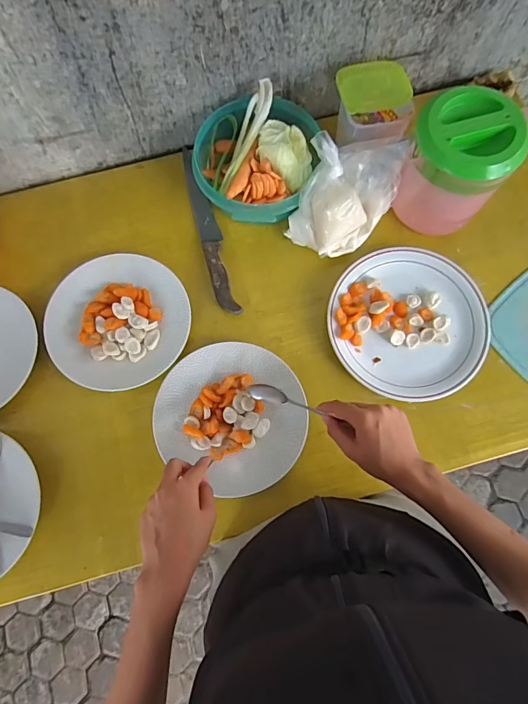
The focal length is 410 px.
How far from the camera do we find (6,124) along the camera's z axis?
57.5 cm

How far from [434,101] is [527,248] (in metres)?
0.279

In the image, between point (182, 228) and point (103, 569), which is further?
point (182, 228)

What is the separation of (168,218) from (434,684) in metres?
0.648

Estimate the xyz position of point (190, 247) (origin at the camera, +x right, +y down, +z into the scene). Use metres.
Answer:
(-0.116, -0.163, 0.647)

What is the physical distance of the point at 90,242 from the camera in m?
0.654

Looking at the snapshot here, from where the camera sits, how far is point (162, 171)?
69.1 centimetres

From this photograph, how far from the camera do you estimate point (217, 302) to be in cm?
61.6

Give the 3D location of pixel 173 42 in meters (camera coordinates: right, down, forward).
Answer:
(-0.118, -0.399, 0.540)

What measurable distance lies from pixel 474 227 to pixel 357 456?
42.4cm

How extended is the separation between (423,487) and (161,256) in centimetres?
48.8

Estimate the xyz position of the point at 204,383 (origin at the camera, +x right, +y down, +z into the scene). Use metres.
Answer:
(-0.084, 0.045, 0.570)

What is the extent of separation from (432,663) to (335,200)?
1.686 ft

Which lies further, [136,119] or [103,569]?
[136,119]

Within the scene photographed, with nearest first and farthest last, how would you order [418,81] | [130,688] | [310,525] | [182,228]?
[130,688], [310,525], [182,228], [418,81]

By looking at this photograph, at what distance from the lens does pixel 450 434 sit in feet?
1.855

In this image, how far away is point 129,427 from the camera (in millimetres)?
565

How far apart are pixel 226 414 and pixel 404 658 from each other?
0.375 m

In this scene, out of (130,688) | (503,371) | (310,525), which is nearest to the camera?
(130,688)

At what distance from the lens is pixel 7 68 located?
0.507 metres

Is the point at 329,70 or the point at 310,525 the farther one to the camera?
the point at 329,70

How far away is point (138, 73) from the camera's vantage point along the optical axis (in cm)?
56.4

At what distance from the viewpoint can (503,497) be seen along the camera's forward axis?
1.339 metres
